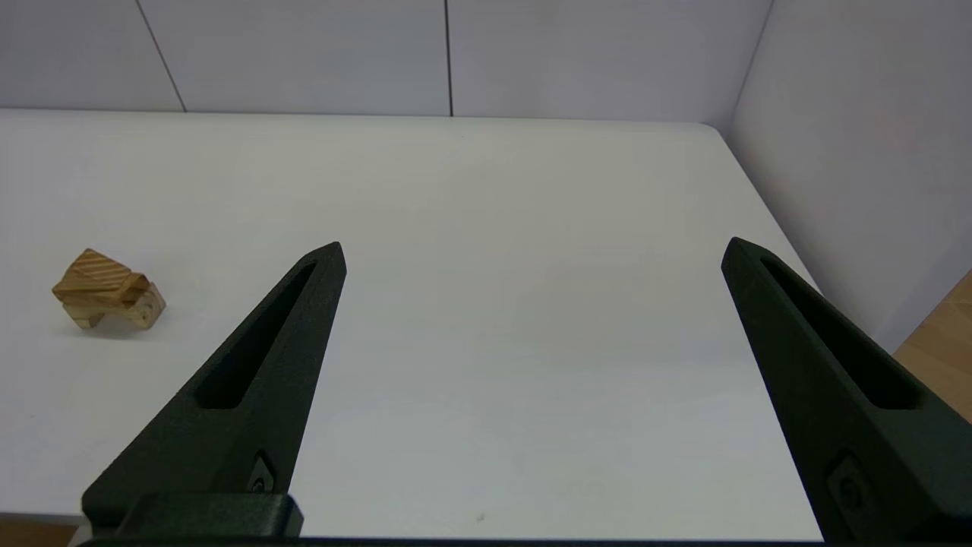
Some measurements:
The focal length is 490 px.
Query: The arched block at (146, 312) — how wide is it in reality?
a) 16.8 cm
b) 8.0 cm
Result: b) 8.0 cm
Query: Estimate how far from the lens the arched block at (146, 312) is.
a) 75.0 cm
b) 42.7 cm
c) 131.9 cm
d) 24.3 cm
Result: b) 42.7 cm
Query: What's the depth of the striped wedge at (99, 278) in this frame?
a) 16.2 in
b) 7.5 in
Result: a) 16.2 in
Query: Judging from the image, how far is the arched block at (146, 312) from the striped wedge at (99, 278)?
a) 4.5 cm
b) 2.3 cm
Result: a) 4.5 cm
